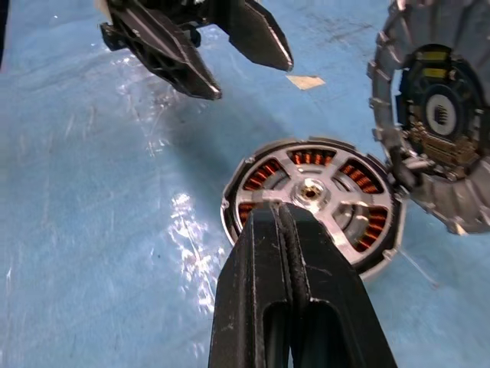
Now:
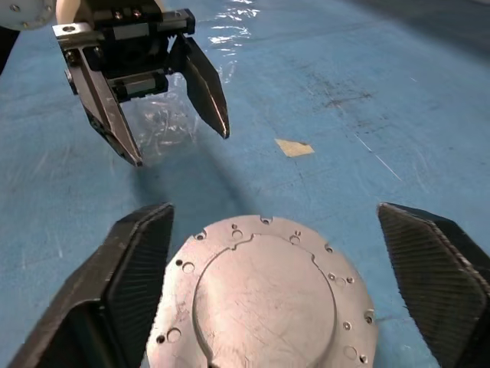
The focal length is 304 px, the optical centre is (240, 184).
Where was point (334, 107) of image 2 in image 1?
[337, 42]
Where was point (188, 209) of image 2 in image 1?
[219, 144]
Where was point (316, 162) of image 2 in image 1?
[329, 90]
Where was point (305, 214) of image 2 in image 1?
[326, 134]
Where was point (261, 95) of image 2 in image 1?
hidden
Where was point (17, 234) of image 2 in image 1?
[67, 185]
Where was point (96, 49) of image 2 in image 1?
out of view
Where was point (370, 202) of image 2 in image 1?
hidden
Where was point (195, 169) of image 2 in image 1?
[217, 110]
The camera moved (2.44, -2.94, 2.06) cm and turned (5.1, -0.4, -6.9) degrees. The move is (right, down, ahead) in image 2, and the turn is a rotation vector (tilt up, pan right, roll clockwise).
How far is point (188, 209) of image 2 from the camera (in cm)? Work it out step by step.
Same point in image 1: (219, 144)
Lens distortion: small
Corrected for the turn = (219, 144) rotated by (-5.1, 0.4, 6.9) degrees = (225, 169)
Disparity in y = 169 − 209 = -40 px
Pixels from centre = 169 − 184 = -15 px
Depth = (focal length × move down − pixels from centre × move ahead) ÷ disparity = (304 × (-2.94) − (-15) × 2.06) ÷ (-40) = (-893.76 − (-30.9)) ÷ (-40) = -862.86 ÷ (-40) = 21.6 cm
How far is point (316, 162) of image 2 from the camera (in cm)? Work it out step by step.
Same point in image 1: (329, 90)
Lens distortion: small
Corrected for the turn = (329, 90) rotated by (-5.1, 0.4, 6.9) degrees = (338, 130)
Disparity in y = 130 − 162 = -32 px
Pixels from centre = 130 − 184 = -54 px
Depth = (focal length × move down − pixels from centre × move ahead) ÷ disparity = (304 × (-2.94) − (-54) × 2.06) ÷ (-32) = (-893.76 − (-111.24)) ÷ (-32) = -782.52 ÷ (-32) = 24.5 cm
